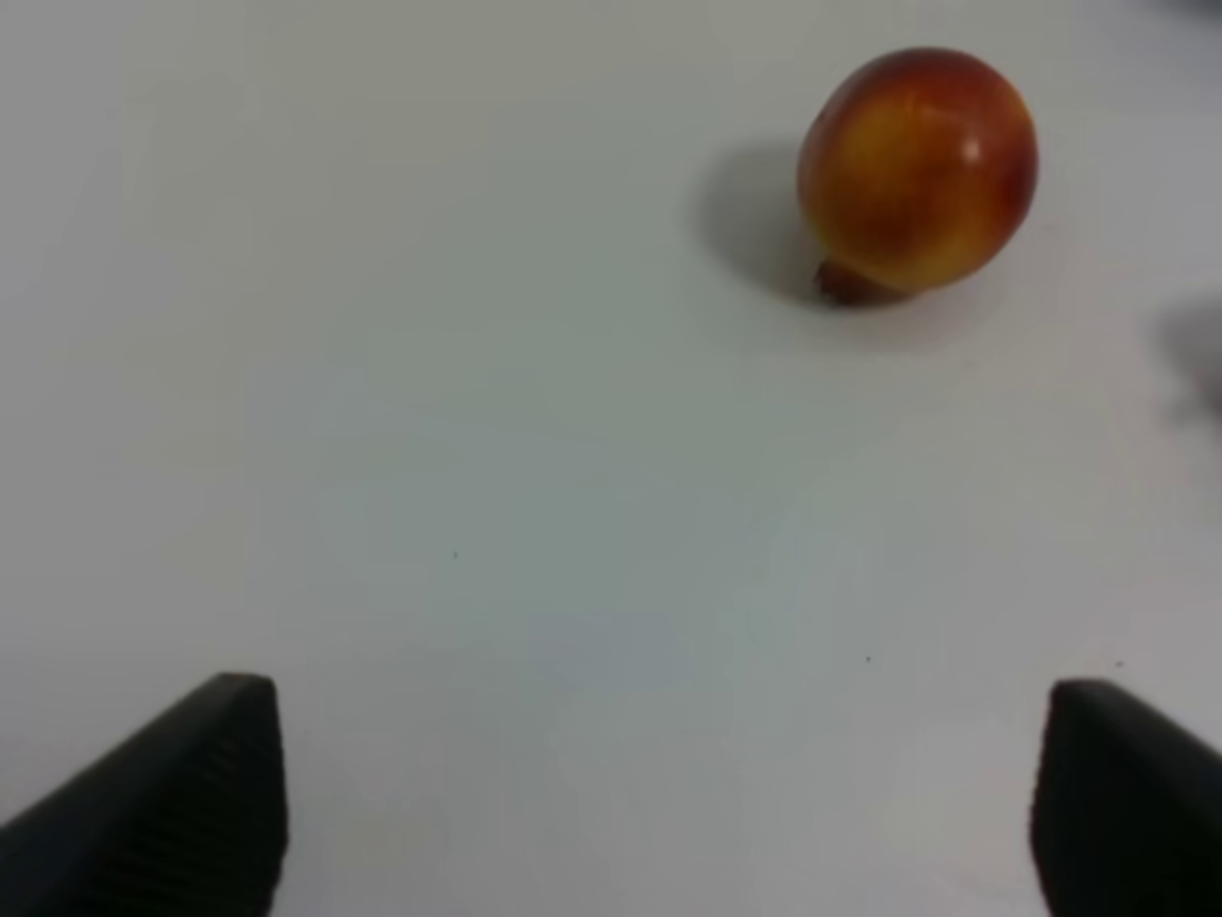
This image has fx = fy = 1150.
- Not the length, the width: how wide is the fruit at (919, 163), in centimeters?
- ~7.4 cm.
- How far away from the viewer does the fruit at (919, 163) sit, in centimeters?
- ~35.9 cm.
